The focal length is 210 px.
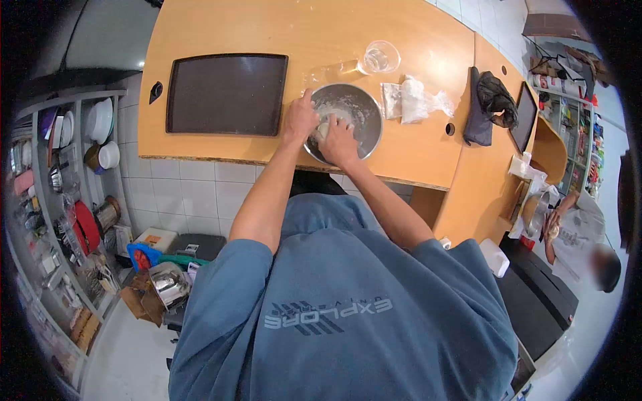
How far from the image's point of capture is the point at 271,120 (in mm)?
527

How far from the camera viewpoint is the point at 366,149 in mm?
559

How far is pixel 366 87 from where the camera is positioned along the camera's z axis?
21.10 inches

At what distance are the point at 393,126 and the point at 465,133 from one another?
0.314 metres

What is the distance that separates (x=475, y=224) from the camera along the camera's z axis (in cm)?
79.1

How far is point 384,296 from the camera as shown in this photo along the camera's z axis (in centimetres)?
22.6

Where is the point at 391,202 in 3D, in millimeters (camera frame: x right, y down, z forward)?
(139, 1, 389)

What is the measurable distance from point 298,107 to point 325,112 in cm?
13.6

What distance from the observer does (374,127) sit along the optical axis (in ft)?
1.740

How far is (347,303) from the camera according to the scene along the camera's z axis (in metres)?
0.216

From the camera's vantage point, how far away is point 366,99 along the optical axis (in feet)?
1.595

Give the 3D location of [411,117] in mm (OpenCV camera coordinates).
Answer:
(272, -257, 543)

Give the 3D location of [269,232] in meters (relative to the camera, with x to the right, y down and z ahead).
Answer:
(-0.079, 0.046, 0.302)

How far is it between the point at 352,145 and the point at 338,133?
0.149 ft

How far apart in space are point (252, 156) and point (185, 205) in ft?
3.930

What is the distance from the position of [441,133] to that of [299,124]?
1.674 ft

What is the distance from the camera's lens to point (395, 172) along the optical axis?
26.82 inches
